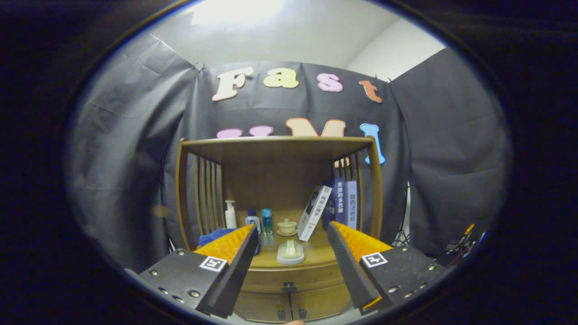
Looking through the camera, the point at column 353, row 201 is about 45.7cm away.
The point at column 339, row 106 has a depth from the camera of 84.7cm.
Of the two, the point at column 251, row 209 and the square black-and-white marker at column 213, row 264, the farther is the point at column 251, row 209.
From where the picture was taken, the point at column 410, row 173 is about 87.3cm away.
